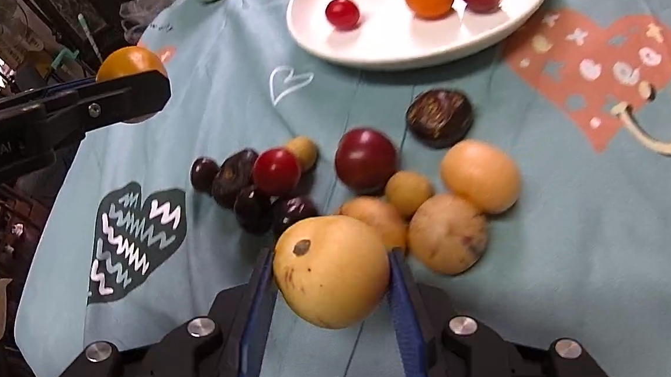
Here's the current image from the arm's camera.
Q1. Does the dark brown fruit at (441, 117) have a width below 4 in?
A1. yes

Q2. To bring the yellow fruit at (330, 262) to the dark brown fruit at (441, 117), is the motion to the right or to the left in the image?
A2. right

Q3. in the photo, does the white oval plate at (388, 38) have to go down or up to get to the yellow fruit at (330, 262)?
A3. down

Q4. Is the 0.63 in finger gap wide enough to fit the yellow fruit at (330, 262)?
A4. no

